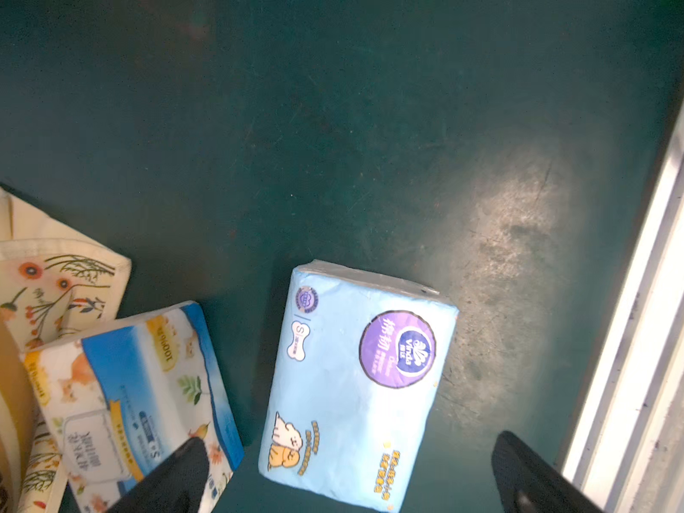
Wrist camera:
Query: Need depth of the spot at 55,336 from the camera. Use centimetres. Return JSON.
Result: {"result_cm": 20.3}
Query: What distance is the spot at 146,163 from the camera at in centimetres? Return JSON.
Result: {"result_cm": 23.5}
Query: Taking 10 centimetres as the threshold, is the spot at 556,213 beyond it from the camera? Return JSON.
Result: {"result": true}
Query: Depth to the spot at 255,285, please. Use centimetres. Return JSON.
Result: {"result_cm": 23.4}
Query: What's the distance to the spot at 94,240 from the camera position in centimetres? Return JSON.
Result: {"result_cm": 24.6}
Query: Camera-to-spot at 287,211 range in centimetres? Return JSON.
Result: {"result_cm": 22.6}
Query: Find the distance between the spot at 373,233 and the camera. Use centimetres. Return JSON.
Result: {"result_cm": 22.0}
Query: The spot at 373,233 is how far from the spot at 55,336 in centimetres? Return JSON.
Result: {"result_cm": 23.5}
